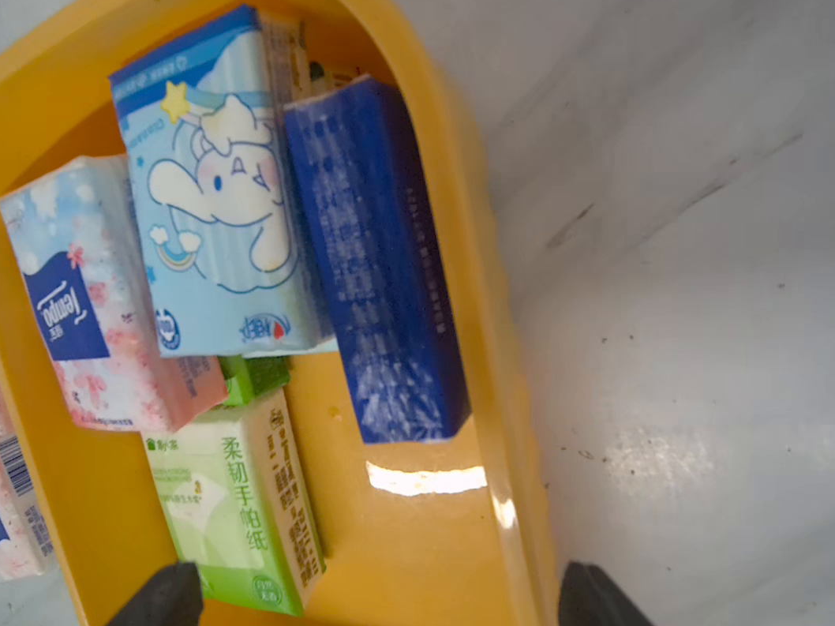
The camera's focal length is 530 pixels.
Which direction along each gripper axis, and how far, to get the fingertips on the dark blue packet at (355, 155)?
(a) left by 0.6 cm, up by 6.3 cm and forward by 4.6 cm
(b) left by 0.6 cm, down by 6.3 cm and forward by 4.6 cm
(a)
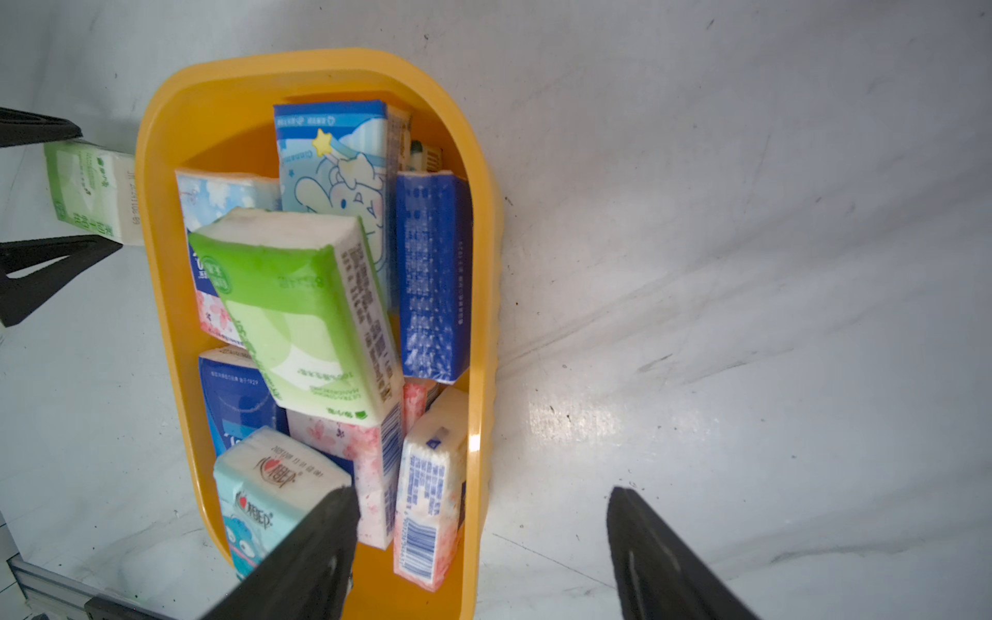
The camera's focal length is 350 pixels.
Which direction along each gripper axis, and how far, to get the fingertips on the light green packet at (287, 265)?
(a) left by 5.9 cm, down by 5.3 cm and forward by 3.4 cm
(b) left by 5.9 cm, up by 5.3 cm and forward by 3.4 cm
(c) right by 5.9 cm, down by 5.3 cm and forward by 3.4 cm
(d) right by 5.9 cm, up by 5.3 cm and forward by 3.4 cm
(b)
